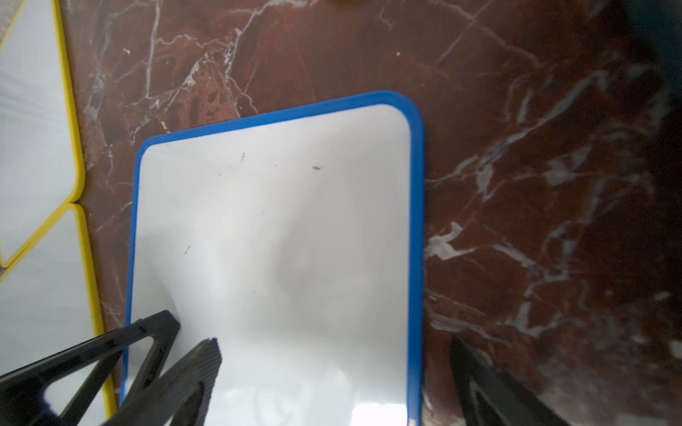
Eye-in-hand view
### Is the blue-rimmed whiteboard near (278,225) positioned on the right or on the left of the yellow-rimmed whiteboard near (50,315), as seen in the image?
right

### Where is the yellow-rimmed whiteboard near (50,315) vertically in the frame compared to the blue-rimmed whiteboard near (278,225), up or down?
down

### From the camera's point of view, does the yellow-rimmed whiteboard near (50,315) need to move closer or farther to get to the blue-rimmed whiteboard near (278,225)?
closer

